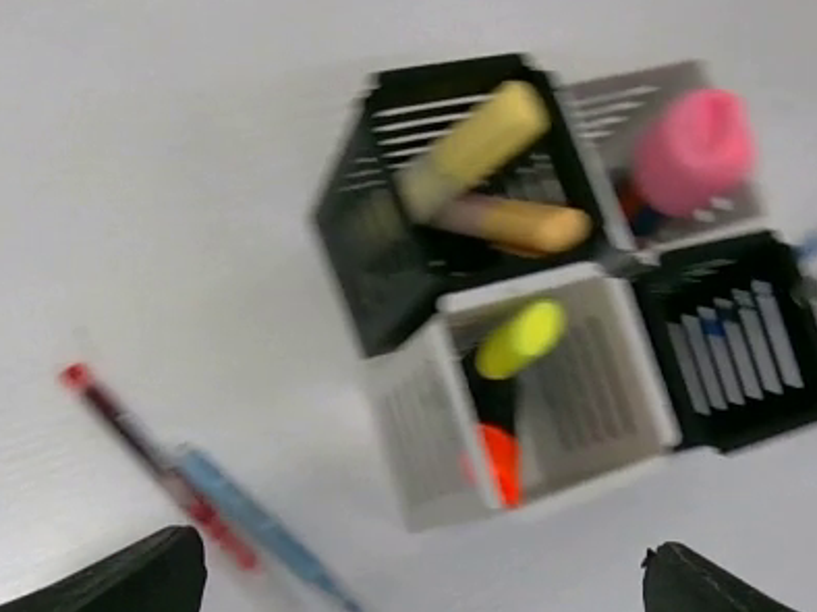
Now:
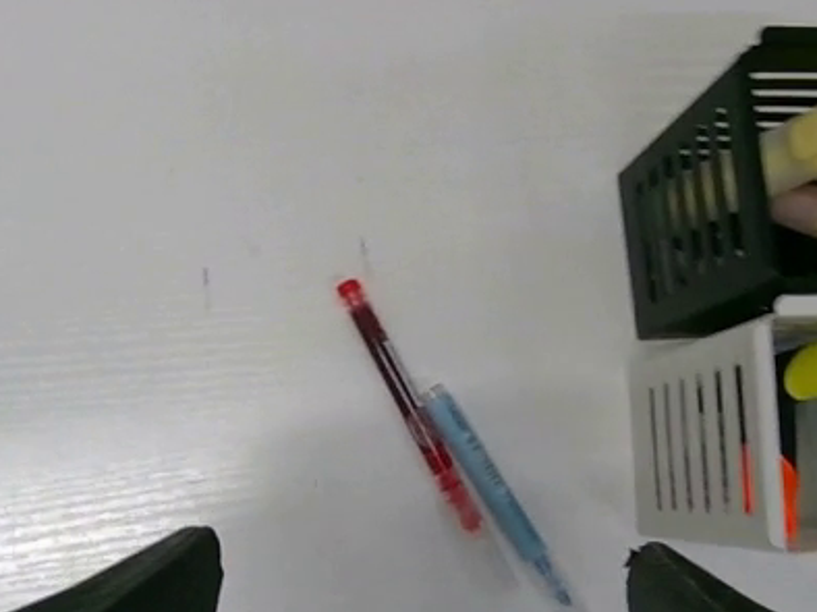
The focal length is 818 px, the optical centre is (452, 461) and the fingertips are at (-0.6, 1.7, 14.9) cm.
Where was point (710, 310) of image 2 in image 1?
[402, 320]
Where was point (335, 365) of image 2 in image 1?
[80, 449]
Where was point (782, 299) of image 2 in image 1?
[445, 299]
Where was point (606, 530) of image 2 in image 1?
[379, 535]
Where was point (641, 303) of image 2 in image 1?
[361, 326]
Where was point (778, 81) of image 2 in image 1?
[410, 114]
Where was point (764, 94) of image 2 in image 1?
[401, 126]
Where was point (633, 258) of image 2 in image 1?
[345, 287]
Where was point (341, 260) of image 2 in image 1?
[62, 347]
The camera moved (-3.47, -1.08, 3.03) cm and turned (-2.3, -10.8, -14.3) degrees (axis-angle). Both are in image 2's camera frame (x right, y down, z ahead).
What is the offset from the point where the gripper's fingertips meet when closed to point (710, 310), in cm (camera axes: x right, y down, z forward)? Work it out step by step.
Same point in image 1: (402, 320)
Lens distortion: small
With the camera's turn undone = (402, 320) rotated by (2.3, 10.8, 14.3) degrees = (597, 296)
Disparity in x = 597 - 710 = -113 px
Pixels from centre = 597 - 452 = 145 px
Depth = (focal length * move right - pixels from centre * move ahead) / disparity = (818 * (-3.47) - 145 * 3.03) / (-113) = (-2838.46 - 439.35) / (-113) = -3277.81 / (-113) = 29.0 cm
Right of the camera = (x - centre x) * depth / focal length = (710 - 452) * 29.0 / 818 = 9.1 cm
Down from the camera = (y - centre y) * depth / focal length = (310 - 461) * 29.0 / 818 = -5.4 cm
Offset = (right, down, depth) - fingertips = (9.1, -5.4, 29.0) - (-0.6, 1.7, 14.9) = (9.7, -7.1, 14.1) cm
Between the fingers? no
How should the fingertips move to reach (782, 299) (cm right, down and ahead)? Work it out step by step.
Same point in image 1: (445, 299)
Lens distortion: small
With the camera's turn undone = (445, 299) rotated by (2.3, 10.8, 14.3) degrees = (646, 284)
Disparity in x = 646 - 782 = -136 px
Pixels from centre = 646 - 452 = 194 px
Depth = (focal length * move right - pixels from centre * move ahead) / disparity = (818 * (-3.47) - 194 * 3.03) / (-136) = (-2838.46 - 587.82) / (-136) = -3426.28 / (-136) = 25.2 cm
Right of the camera = (x - centre x) * depth / focal length = (782 - 452) * 25.2 / 818 = 10.2 cm
Down from the camera = (y - centre y) * depth / focal length = (299 - 461) * 25.2 / 818 = -5.0 cm
Offset = (right, down, depth) - fingertips = (10.2, -5.0, 25.2) - (-0.6, 1.7, 14.9) = (10.8, -6.7, 10.3) cm
Between the fingers? no
